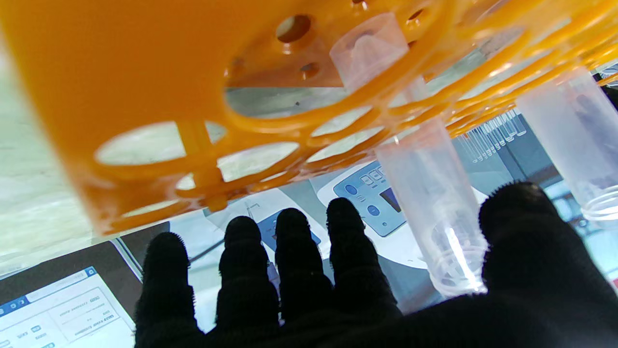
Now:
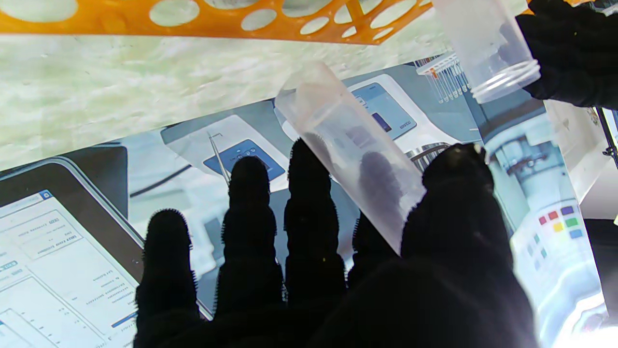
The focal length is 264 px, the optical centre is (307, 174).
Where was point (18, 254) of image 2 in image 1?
[57, 335]
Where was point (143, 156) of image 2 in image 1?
[184, 230]
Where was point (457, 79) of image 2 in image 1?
[489, 138]
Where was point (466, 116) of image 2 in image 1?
[503, 174]
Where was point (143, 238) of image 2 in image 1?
hidden
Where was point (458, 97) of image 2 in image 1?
[493, 156]
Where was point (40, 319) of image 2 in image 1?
out of view
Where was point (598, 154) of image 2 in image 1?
out of view
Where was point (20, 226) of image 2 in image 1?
[62, 305]
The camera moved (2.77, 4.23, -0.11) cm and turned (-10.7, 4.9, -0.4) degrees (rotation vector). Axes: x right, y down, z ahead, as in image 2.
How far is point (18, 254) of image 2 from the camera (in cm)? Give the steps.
Same point in image 1: (57, 335)
Lens distortion: too large to triangulate
Depth by eye ≈ 37.3 cm
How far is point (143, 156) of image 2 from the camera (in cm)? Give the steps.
Same point in image 1: (184, 230)
Lens distortion: small
Without the rotation = (184, 230) rotated by (10.7, -4.9, 0.4) degrees = (158, 180)
Shift in y = 180 − 156 = 24 px
Pixels from centre = 180 − 174 = 6 px
Depth = (focal length × move down − pixels from centre × move ahead) ÷ shift = (264 × 4.23 − 6 × (-0.11)) ÷ 24 = (1116.72 − (-0.66)) ÷ 24 = 1117.38 ÷ 24 = 46.6 cm
